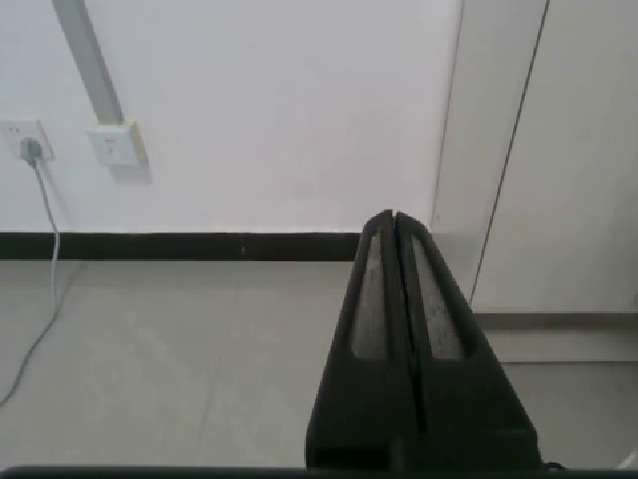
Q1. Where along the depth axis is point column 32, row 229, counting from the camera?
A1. Estimated at 31.3 in.

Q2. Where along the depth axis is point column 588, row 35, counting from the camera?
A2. Estimated at 14.1 in.

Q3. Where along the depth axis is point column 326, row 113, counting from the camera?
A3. Estimated at 26.0 in.

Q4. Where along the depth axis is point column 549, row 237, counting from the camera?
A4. Estimated at 19.6 in.

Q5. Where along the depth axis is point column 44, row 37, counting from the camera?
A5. Estimated at 24.2 in.

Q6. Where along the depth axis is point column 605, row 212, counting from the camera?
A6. Estimated at 18.8 in.

